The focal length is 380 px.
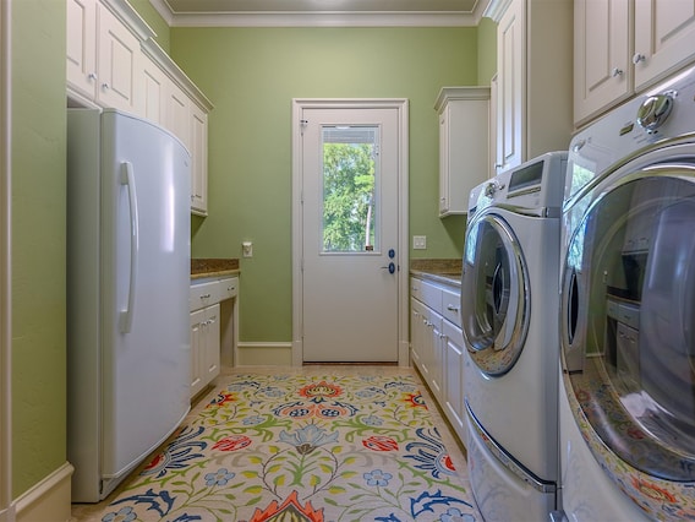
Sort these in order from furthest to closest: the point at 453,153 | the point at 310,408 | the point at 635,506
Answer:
the point at 453,153, the point at 310,408, the point at 635,506

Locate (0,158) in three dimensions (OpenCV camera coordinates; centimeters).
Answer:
(-104, -31, 116)

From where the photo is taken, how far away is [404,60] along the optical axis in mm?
3387

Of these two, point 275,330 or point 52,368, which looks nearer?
point 52,368

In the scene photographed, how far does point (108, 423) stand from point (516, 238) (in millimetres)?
1641

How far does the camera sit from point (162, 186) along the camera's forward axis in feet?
5.77

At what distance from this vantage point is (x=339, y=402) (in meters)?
2.56

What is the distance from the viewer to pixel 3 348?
117cm

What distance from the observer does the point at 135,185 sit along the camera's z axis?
1.58m

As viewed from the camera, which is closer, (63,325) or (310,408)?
(63,325)

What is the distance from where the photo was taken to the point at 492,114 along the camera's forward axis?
290 cm

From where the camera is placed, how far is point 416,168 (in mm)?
3412

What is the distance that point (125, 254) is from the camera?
1545 mm

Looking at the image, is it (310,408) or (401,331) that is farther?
(401,331)

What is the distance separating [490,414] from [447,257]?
2.26 m

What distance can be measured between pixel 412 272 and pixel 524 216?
2198 millimetres

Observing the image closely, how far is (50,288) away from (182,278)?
2.05 ft

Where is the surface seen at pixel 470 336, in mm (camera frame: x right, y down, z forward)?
(462, 282, 1419)

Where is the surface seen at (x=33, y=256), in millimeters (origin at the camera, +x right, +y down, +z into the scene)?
(-1053, -14, 1301)

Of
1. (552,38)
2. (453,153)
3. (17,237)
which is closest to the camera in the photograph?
(17,237)

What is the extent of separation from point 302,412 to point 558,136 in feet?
6.77

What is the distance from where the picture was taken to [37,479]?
1315mm

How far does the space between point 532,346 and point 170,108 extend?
2814mm
